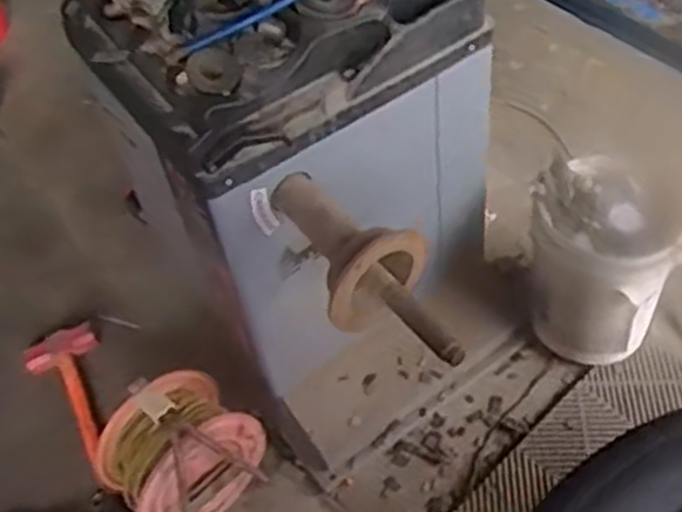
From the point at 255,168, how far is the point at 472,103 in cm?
44.6

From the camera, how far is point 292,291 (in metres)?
1.540

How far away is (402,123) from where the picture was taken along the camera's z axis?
4.733ft

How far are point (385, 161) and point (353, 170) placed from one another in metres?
0.067

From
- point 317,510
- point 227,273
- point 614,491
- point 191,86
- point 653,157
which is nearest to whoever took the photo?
point 614,491

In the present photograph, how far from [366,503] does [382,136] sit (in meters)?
0.722

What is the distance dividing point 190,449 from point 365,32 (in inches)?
30.07

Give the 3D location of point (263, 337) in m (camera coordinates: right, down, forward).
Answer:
(-0.137, 0.144, 1.600)

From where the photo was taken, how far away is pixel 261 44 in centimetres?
130.3

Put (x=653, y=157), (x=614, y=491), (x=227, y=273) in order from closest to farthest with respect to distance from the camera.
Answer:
(x=614, y=491)
(x=227, y=273)
(x=653, y=157)

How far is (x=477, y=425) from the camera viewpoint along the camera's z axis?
5.878 ft

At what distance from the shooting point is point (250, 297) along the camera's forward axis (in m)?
1.520

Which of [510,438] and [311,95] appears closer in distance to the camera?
[311,95]

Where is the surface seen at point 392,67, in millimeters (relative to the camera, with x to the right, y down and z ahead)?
(81, -297, 1355)

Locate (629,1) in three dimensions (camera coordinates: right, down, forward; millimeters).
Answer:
(874, -768, 2540)

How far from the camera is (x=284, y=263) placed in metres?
1.488

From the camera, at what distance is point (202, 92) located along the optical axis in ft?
4.203

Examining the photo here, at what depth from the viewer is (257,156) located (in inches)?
50.76

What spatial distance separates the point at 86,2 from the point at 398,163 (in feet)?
1.916

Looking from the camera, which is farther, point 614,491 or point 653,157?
point 653,157

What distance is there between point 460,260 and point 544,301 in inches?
11.45

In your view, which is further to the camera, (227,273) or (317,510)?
(317,510)

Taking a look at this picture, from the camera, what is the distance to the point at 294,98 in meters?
1.304
